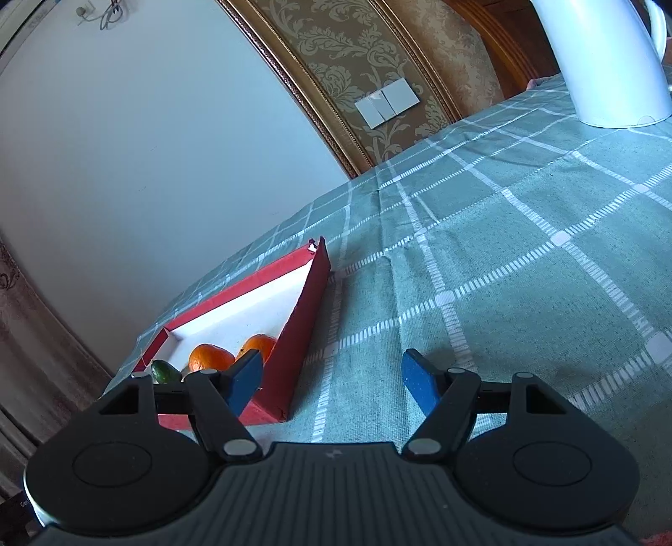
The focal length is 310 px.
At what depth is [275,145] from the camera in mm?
834

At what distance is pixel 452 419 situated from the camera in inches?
2.61

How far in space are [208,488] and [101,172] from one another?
1.131 meters

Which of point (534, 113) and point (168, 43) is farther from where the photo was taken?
point (168, 43)

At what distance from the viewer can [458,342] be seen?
0.160 metres

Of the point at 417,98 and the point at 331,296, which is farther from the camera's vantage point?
the point at 417,98

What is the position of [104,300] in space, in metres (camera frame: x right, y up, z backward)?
(-0.852, -0.077, -0.952)

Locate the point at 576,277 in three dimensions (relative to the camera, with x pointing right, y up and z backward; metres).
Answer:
(0.135, 0.001, -0.135)

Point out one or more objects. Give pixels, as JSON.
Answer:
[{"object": "oranges", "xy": [210, 357]}, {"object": "white kettle", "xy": [605, 63]}]

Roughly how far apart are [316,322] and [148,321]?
0.998m

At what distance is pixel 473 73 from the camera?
0.800 meters

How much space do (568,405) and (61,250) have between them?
1.344m

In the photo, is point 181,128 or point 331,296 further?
point 181,128

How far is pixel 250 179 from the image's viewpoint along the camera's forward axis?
0.867 m

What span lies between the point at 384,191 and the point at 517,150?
7.98 inches

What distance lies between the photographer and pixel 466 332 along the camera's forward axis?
6.38 inches

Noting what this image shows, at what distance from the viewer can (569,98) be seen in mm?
325

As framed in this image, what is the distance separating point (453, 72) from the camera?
0.795m
